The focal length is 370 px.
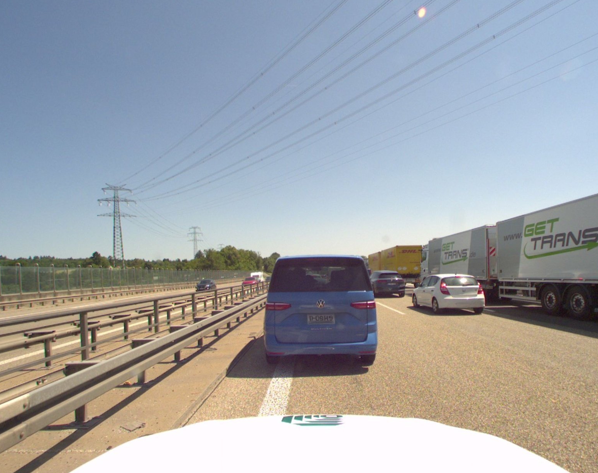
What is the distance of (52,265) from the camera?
3489cm

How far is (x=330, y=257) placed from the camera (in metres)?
5.81

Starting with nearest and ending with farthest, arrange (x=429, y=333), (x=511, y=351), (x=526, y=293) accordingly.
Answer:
(x=511, y=351)
(x=429, y=333)
(x=526, y=293)

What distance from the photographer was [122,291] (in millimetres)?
44536

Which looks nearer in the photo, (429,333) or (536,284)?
(429,333)

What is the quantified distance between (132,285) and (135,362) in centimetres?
5006

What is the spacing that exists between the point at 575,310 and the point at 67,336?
45.0 feet

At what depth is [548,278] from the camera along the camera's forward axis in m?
12.5

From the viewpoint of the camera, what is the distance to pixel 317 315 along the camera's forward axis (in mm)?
5767

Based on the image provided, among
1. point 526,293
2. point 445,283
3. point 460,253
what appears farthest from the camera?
point 460,253

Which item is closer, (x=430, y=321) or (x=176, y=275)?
(x=430, y=321)

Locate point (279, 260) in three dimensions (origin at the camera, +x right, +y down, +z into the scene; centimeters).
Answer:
(-29, 38, 582)

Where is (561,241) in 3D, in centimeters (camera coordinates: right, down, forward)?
(845, 18, 1186)

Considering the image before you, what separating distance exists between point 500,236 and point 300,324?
13.3m

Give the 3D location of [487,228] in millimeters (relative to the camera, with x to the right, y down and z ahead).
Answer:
(8584, -341, 16913)

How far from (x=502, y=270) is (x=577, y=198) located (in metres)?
5.17

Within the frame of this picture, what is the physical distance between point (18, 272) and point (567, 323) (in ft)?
120

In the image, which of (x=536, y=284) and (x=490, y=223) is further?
(x=490, y=223)

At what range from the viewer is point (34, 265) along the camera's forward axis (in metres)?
32.9

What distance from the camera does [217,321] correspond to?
7.66 meters

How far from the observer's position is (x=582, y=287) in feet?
36.0

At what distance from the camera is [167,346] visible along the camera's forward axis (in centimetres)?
499

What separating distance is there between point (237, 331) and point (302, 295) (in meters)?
4.40
